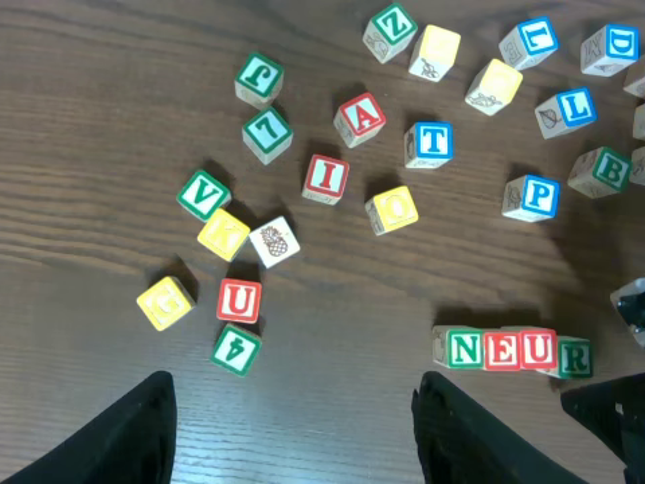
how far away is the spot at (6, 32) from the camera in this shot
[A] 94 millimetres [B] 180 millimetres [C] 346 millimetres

C

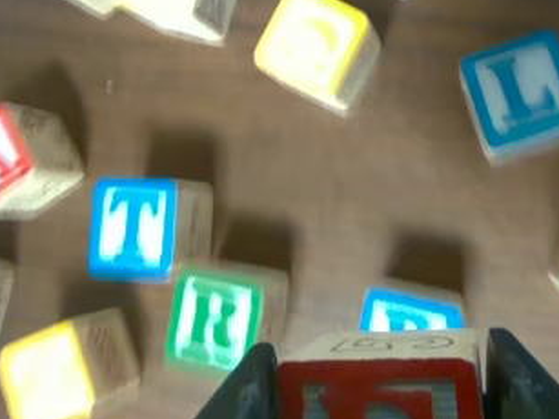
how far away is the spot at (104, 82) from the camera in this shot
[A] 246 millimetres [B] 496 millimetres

A

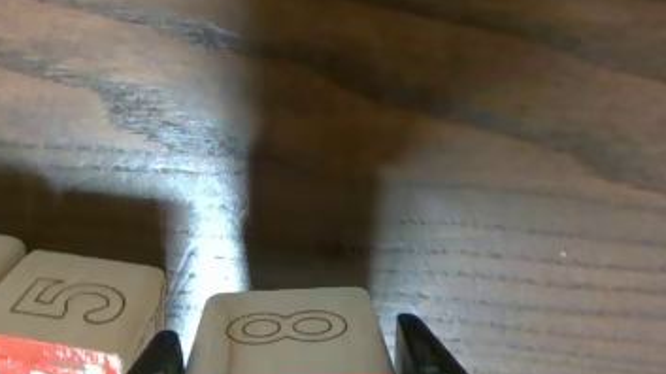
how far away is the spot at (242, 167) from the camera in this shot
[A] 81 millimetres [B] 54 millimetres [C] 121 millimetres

C

